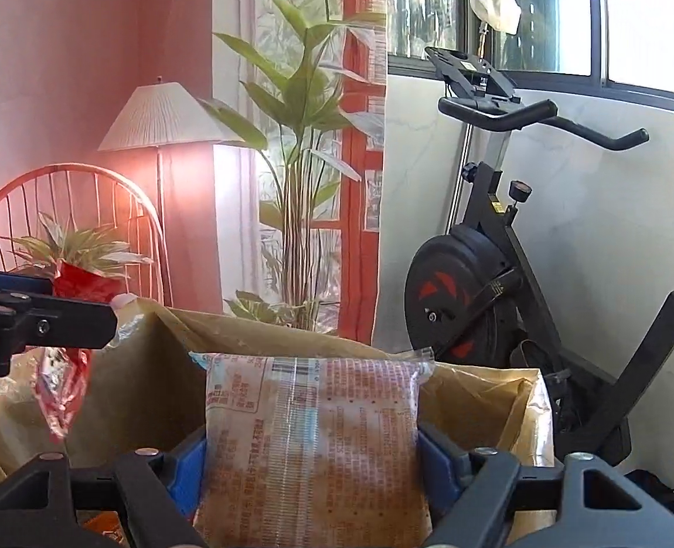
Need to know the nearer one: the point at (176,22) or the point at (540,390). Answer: the point at (540,390)
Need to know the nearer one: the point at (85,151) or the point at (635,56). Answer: the point at (85,151)
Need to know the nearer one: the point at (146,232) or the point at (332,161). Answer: the point at (146,232)
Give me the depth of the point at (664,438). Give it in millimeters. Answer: 824 millimeters
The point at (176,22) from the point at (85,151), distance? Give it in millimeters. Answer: 294 millimeters
